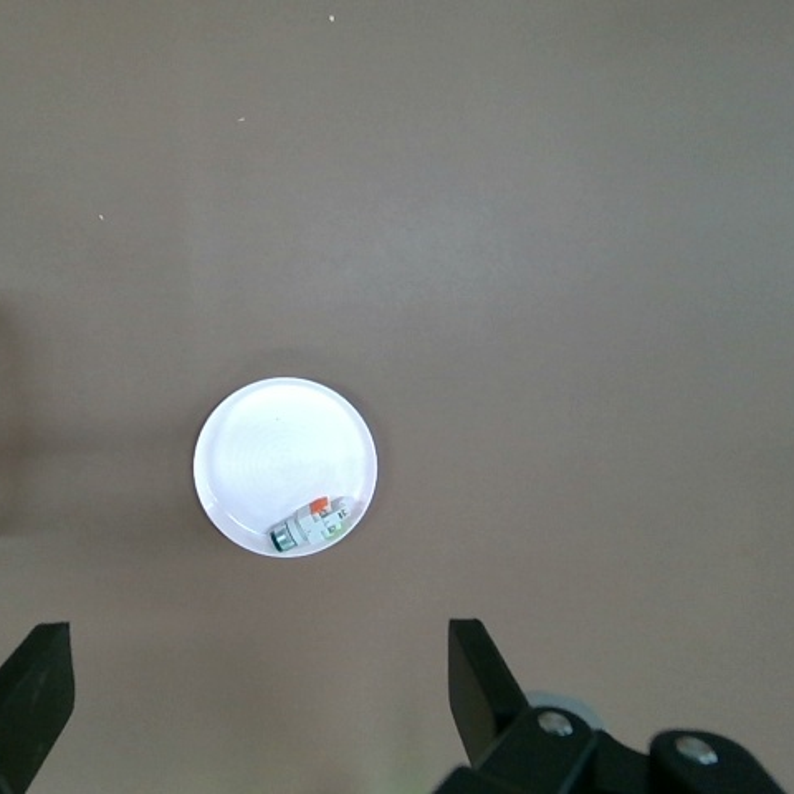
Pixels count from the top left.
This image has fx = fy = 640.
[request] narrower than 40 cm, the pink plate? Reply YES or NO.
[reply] YES
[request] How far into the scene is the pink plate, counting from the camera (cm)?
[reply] 66.1
